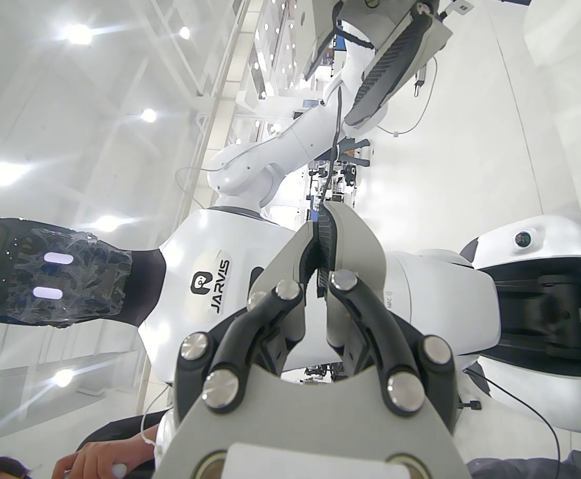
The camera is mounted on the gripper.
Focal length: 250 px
pixel (236,244) vs pixel (278,280) farther = pixel (236,244)
distance camera to pixel (254,4) = 188.2 in
further back: pixel (54,367) or pixel (231,148) = pixel (54,367)
